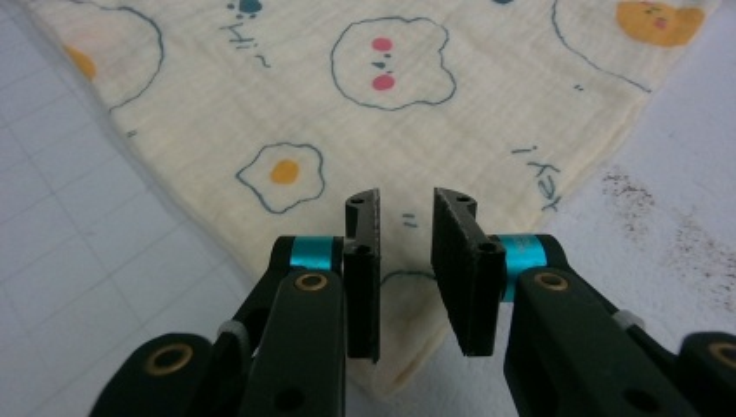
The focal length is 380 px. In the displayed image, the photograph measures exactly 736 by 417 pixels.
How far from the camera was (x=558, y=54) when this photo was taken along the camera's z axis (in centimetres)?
16.0

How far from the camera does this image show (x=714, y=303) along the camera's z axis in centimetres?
11.2

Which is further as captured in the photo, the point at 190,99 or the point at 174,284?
the point at 190,99

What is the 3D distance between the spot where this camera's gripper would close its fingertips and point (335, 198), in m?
0.025

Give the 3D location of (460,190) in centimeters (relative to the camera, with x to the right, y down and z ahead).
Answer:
(3.2, -0.6, 12.8)

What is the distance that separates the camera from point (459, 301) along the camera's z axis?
79 millimetres

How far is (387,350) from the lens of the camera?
4.09 inches

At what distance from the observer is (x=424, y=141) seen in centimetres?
13.7

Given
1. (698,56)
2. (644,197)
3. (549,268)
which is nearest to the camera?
(549,268)

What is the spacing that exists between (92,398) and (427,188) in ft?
0.366

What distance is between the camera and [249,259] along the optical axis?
11.5cm

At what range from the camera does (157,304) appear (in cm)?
10.8

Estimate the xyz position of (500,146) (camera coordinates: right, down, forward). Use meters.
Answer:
(0.048, -0.022, 0.137)

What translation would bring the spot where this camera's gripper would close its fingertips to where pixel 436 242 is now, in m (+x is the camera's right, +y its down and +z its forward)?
(0.008, 0.002, -0.019)

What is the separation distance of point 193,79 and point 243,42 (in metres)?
0.027

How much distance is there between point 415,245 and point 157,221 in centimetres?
8.2

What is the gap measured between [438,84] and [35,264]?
0.149 meters

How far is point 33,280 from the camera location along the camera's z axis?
0.110m

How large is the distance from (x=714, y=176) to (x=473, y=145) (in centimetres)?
8.6

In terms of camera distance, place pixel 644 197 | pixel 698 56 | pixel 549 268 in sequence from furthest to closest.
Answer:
pixel 698 56 > pixel 644 197 > pixel 549 268

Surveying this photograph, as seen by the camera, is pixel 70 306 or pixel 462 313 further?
pixel 70 306

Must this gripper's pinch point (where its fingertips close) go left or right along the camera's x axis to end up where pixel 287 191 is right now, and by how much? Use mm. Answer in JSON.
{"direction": "left", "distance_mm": 35}

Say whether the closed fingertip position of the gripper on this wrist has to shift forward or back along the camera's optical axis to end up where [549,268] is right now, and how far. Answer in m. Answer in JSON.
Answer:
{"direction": "back", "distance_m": 0.042}

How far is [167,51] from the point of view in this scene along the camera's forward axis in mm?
155

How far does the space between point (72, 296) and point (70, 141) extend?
0.193 feet

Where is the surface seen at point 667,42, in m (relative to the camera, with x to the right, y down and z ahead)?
(0.132, -0.073, 0.165)

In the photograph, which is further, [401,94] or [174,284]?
[401,94]
